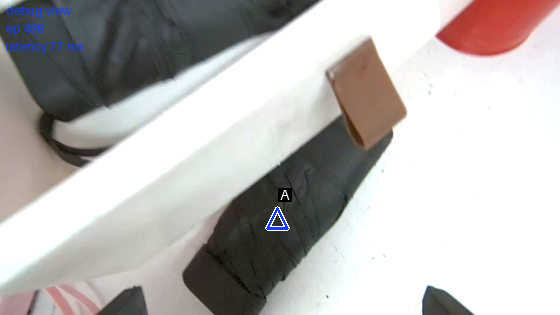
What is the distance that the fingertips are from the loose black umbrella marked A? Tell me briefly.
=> About 8.6 cm.
